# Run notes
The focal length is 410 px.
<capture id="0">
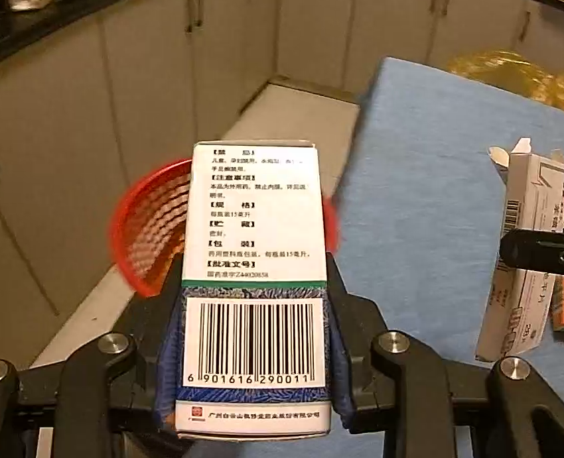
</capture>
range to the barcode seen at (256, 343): 90 mm
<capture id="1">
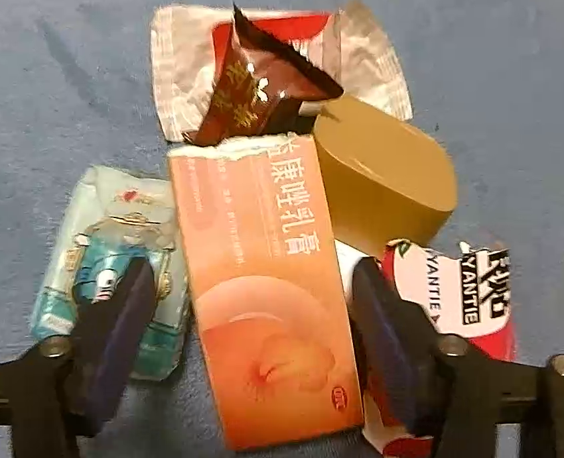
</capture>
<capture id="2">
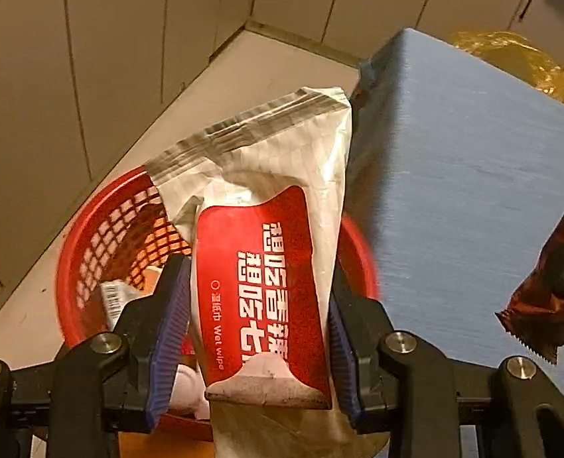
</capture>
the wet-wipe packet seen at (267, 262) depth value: 112 mm
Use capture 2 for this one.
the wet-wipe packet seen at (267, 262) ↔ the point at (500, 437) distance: 75 mm
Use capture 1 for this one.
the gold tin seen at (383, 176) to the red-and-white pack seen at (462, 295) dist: 50 mm
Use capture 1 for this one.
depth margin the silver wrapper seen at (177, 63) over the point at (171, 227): 39 mm
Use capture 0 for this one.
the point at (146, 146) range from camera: 1135 mm
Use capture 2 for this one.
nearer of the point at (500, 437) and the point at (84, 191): the point at (500, 437)
